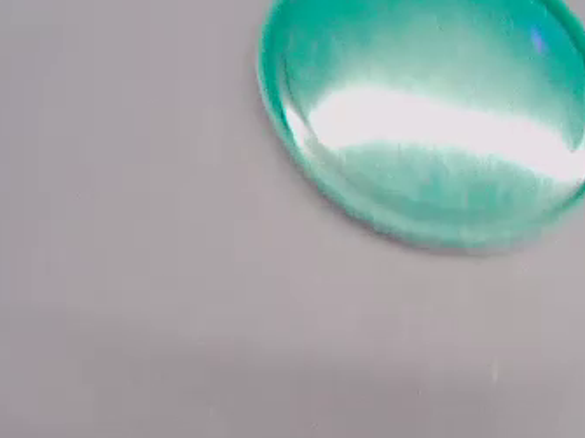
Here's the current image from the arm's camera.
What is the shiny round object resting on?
a plain grey surface
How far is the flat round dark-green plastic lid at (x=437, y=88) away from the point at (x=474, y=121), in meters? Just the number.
0.011
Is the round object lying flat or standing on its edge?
lying flat
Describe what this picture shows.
A shiny, round, teal-green object that looks like a lid or shallow dish lies on a plain grey surface, partly cut off by the edge of the picture.
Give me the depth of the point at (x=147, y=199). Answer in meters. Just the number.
0.112
